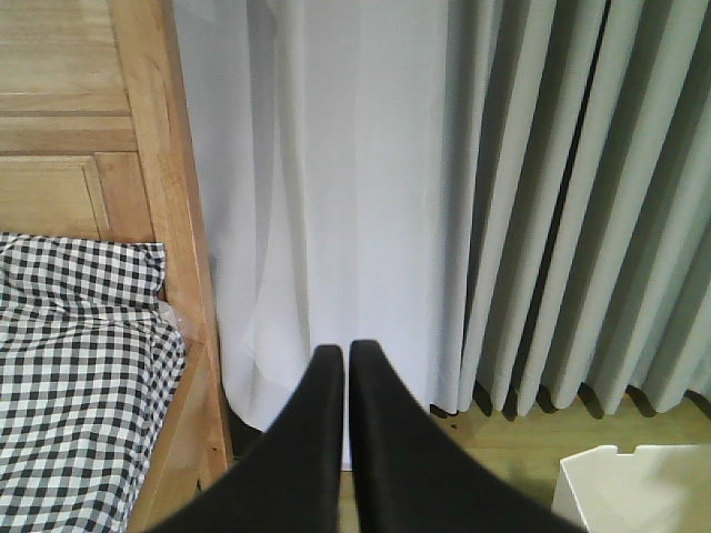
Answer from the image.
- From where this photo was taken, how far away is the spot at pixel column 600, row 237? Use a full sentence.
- Looking through the camera, the spot at pixel column 600, row 237 is about 1123 millimeters away.
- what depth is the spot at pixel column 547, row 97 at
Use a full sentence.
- The camera sees the spot at pixel column 547, row 97 at a depth of 1008 millimeters.
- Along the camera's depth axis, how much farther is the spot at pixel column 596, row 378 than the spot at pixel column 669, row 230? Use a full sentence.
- The distance from the camera to the spot at pixel column 596, row 378 minus the distance to the spot at pixel column 669, row 230 comes out to 261 millimeters.
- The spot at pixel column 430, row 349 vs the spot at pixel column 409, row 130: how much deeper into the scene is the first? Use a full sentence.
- The spot at pixel column 430, row 349 is more remote from the camera than the spot at pixel column 409, row 130 by 174 millimeters.
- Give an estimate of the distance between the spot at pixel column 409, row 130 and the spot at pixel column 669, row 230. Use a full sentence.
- The estimated distance from the spot at pixel column 669, row 230 to the spot at pixel column 409, row 130 is 590 millimeters.
